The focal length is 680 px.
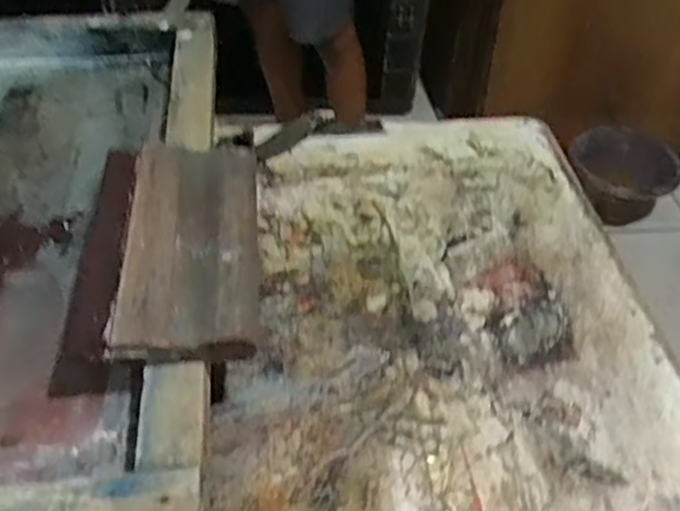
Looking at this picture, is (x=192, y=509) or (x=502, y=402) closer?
(x=192, y=509)

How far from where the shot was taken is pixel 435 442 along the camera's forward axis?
1.519 feet

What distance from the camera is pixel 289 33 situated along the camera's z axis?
1390 mm

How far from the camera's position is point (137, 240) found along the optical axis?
0.453 m

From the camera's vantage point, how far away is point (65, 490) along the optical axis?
361 mm

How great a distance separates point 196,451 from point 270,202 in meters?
0.298

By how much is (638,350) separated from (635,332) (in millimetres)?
18

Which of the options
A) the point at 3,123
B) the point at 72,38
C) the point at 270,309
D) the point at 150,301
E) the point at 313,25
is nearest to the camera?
the point at 150,301

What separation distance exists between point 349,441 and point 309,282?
0.147m

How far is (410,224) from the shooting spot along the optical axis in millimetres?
616

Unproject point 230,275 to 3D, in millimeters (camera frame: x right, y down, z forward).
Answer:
(-72, 13, 446)

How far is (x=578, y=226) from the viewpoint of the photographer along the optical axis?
0.624 meters

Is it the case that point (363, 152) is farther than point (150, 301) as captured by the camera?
Yes

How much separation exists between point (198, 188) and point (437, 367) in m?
0.222

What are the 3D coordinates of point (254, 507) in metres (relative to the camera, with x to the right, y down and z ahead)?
(-0.054, 0.158, 0.425)

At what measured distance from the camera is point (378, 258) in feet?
1.910

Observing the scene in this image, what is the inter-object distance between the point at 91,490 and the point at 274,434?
0.439ft

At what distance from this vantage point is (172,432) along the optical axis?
1.265ft

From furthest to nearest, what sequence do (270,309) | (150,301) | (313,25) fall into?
(313,25) > (270,309) > (150,301)

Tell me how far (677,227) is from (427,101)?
0.798 meters

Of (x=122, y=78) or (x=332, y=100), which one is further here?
(x=332, y=100)

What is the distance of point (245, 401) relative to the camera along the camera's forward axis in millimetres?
479

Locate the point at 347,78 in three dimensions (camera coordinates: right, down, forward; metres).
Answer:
(0.015, -0.385, 1.475)
